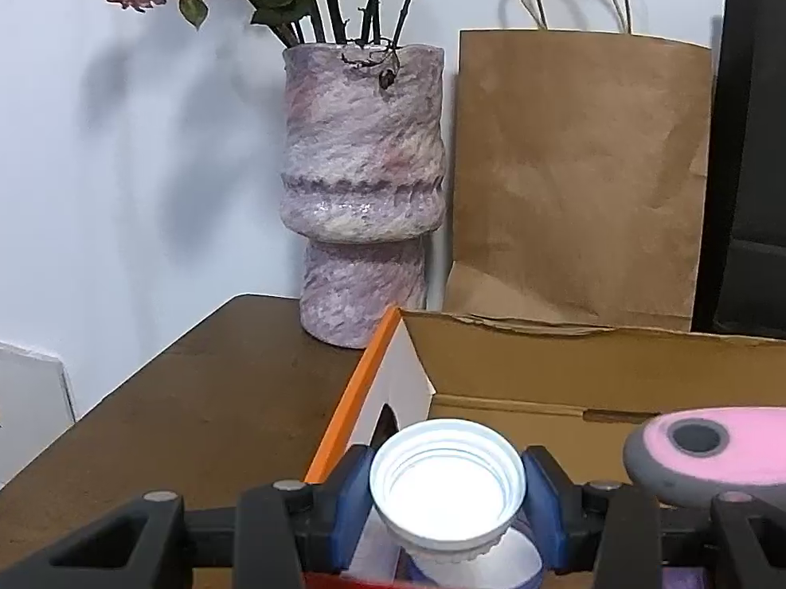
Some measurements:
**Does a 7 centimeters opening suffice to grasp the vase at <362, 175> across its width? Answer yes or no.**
No

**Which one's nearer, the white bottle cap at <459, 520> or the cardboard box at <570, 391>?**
The white bottle cap

